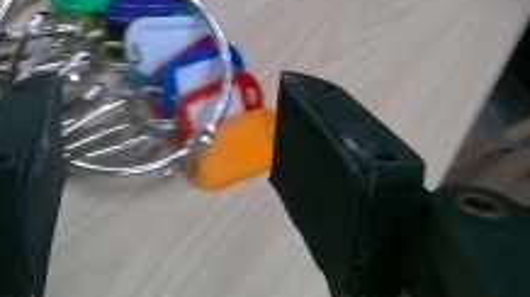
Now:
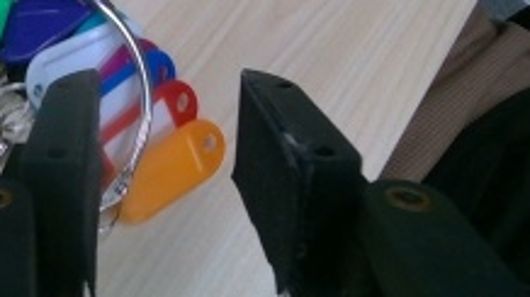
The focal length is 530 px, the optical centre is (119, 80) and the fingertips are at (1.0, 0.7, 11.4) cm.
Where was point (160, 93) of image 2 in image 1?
[234, 80]
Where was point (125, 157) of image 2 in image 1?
[206, 121]
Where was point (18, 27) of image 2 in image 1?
out of view
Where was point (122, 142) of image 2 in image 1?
[204, 108]
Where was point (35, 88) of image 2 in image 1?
[131, 46]
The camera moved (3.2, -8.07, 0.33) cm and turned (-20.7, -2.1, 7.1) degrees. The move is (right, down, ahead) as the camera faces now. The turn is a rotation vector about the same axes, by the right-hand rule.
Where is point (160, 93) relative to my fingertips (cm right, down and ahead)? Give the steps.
Same point in image 1: (234, 80)
Lens distortion: small
Without the rotation = (234, 80) rotated by (20.7, 2.1, -7.1) degrees = (251, -138)
Disparity in y = -138 - 93 = -231 px
Pixels from centre = -138 - 80 = -218 px
Depth = (focal length × move down - pixels from centre × move ahead) / disparity = (530 × (-8.07) - (-218) × 0.33) / (-231) = (-4277.1 - (-71.94)) / (-231) = -4205.16 / (-231) = 18.2 cm
Right of the camera = (x - centre x) × depth / focal length = (160 - 119) × 18.2 / 530 = 1.4 cm
Down from the camera = (y - centre y) × depth / focal length = (93 - 80) × 18.2 / 530 = 0.4 cm
From the fingertips = (right, down, depth) - fingertips = (1.4, 0.4, 18.2) - (1.0, 0.7, 11.4) = (0.4, -0.3, 6.8) cm
Between the fingers? no
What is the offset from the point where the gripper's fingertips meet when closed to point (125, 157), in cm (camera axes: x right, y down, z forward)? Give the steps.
Same point in image 1: (206, 121)
Lens distortion: small
Without the rotation = (206, 121) rotated by (20.7, 2.1, -7.1) degrees = (223, -88)
Disparity in y = -88 - 157 = -245 px
Pixels from centre = -88 - 80 = -168 px
Depth = (focal length × move down - pixels from centre × move ahead) / disparity = (530 × (-8.07) - (-168) × 0.33) / (-245) = (-4277.1 - (-55.44)) / (-245) = -4221.66 / (-245) = 17.2 cm
Right of the camera = (x - centre x) × depth / focal length = (125 - 119) × 17.2 / 530 = 0.2 cm
Down from the camera = (y - centre y) × depth / focal length = (157 - 80) × 17.2 / 530 = 2.5 cm
From the fingertips = (right, down, depth) - fingertips = (0.2, 2.5, 17.2) - (1.0, 0.7, 11.4) = (-0.8, 1.8, 5.8) cm
Between the fingers? no
